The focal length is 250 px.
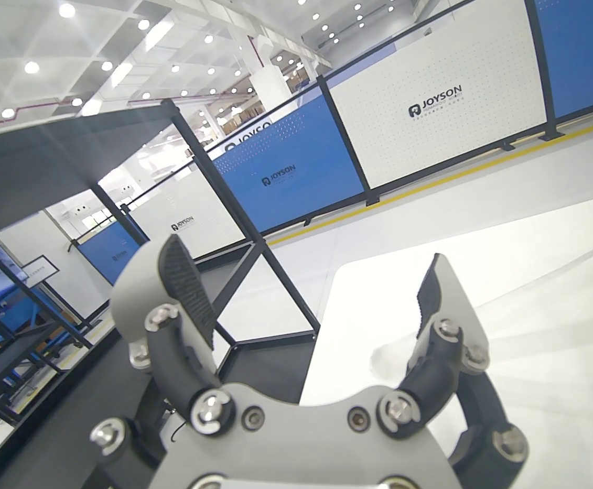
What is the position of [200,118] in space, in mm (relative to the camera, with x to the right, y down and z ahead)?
(-2035, -2656, 5248)

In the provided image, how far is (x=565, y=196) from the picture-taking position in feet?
3.967

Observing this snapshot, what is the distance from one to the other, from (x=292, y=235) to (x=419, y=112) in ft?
5.339

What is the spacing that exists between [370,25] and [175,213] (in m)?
5.314

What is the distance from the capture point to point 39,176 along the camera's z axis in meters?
0.360

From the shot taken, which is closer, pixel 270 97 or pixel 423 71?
pixel 423 71

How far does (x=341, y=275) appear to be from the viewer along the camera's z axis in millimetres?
526

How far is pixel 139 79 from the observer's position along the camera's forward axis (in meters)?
4.122

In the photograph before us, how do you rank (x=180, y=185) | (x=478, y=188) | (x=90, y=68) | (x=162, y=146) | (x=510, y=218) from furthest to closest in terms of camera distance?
1. (x=162, y=146)
2. (x=90, y=68)
3. (x=180, y=185)
4. (x=478, y=188)
5. (x=510, y=218)

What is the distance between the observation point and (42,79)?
129.11 inches

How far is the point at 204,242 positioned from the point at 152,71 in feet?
10.880

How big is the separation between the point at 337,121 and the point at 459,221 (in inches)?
50.73

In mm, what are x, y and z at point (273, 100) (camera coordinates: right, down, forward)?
(-431, -2677, 4603)

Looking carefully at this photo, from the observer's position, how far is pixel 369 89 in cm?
194.6

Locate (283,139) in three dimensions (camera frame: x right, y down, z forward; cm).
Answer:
(-11.5, -97.5, 231.3)

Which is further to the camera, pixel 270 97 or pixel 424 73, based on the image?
pixel 270 97

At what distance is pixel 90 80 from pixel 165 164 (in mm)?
1637

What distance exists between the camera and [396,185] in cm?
231.6

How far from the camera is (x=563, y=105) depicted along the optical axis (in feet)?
5.377

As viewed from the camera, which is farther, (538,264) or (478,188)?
(478,188)

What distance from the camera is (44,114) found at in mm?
3770

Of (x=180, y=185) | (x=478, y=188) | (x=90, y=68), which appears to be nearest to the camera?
(x=478, y=188)

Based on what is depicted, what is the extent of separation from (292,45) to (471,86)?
14.172 feet
